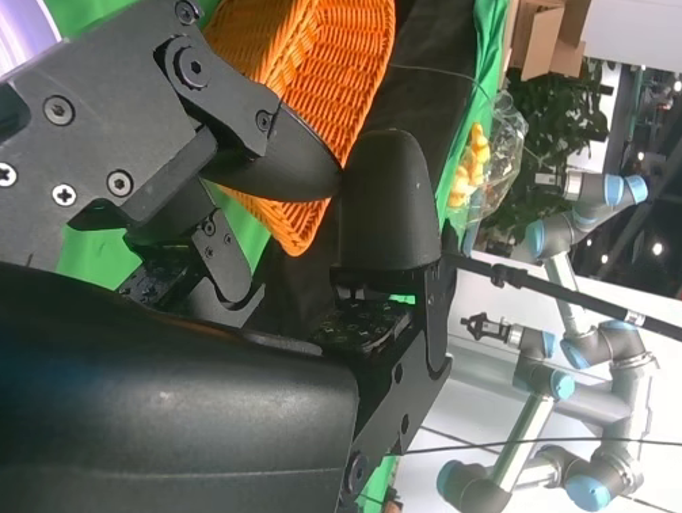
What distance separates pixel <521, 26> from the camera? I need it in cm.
That's 215.5 cm.
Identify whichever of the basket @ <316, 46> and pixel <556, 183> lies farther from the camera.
I think pixel <556, 183>.
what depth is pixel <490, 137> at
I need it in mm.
1173 mm from the camera.
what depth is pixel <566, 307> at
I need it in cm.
It's about 165.3 cm away.
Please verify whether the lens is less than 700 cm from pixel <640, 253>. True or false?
true
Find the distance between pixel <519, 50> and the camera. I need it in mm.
2239 mm, roughly.
